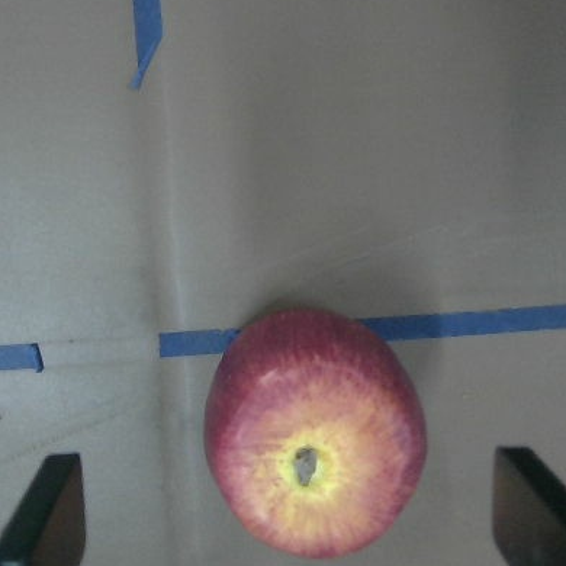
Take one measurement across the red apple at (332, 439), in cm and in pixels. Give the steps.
True size ≈ 7.1 cm
Edge pixels: (208, 398), (422, 470)
Size in pixels = sqrt((422 - 208)^2 + (470 - 398)^2) = 226 px
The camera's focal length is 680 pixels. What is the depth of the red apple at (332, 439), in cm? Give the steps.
Depth = focal length * true size / size in pixels = 680 * 7.1 / 226 = 21.4 cm
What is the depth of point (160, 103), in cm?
25.1
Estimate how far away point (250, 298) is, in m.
0.26
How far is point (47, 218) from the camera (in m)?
0.26
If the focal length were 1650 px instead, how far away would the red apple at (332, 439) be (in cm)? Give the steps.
Depth = focal length * true size / size in pixels = 1650 * 7.1 / 226 = 51.8 cm
